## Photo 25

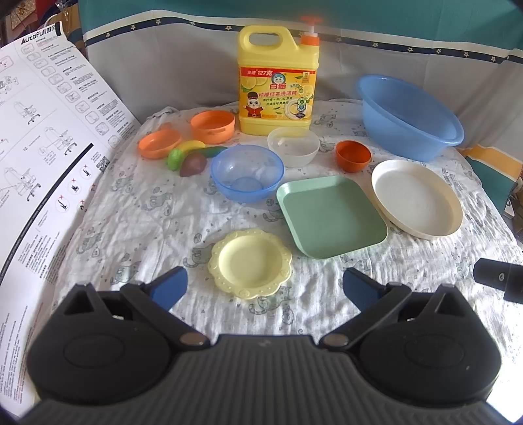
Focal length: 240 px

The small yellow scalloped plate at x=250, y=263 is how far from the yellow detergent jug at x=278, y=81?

32.1 centimeters

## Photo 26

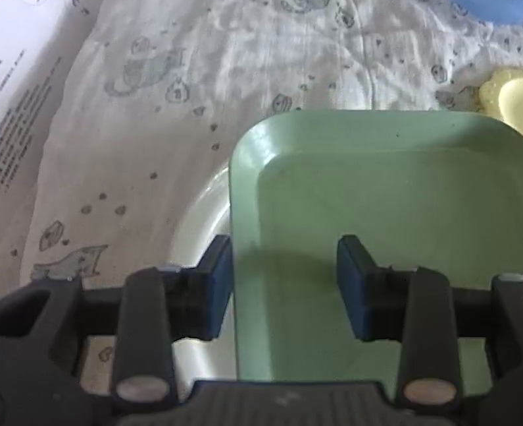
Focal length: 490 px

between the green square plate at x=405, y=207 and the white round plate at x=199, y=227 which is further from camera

the white round plate

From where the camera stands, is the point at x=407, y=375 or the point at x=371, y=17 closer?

the point at x=407, y=375

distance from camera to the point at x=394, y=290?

10.9 centimeters

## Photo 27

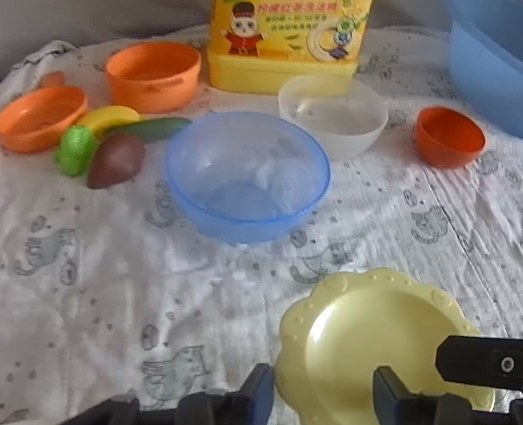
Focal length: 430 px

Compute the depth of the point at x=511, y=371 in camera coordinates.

9.6 centimeters

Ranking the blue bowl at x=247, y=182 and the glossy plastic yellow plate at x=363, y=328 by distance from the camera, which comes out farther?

the blue bowl

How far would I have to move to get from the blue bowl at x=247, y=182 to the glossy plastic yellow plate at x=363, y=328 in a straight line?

17.3 centimeters

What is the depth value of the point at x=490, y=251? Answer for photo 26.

17.3 centimeters

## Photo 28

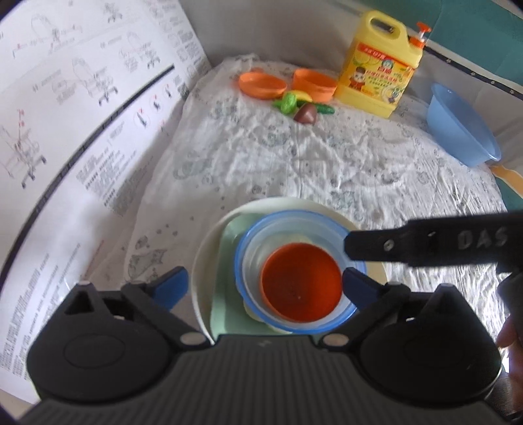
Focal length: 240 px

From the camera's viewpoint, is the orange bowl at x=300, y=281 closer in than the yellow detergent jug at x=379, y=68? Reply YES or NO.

YES

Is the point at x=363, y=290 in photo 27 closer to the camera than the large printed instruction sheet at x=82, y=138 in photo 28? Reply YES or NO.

YES

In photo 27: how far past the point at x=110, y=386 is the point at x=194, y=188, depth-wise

8.3 centimeters

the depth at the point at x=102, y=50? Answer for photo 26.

29.0 centimeters

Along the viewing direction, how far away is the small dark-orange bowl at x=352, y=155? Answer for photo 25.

42.2 centimeters

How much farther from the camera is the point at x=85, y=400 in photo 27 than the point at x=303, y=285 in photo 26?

3.2 centimeters

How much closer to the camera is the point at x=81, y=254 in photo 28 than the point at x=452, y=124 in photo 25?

21.0 centimeters

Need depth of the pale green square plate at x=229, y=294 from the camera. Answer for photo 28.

20.1 centimeters

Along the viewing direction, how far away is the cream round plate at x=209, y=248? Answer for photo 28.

21.6 centimeters

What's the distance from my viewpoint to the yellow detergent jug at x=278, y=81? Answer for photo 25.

39.9 centimeters

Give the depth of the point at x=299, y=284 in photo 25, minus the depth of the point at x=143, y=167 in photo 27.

-5.5 centimeters

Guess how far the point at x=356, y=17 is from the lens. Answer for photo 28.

42.9 centimeters

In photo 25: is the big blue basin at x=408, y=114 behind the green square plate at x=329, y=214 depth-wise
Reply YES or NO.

YES

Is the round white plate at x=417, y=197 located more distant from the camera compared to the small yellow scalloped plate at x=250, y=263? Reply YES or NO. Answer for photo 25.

YES

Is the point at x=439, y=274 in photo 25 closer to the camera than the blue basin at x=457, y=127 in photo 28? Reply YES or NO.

YES

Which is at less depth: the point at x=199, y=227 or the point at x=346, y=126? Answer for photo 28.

the point at x=199, y=227

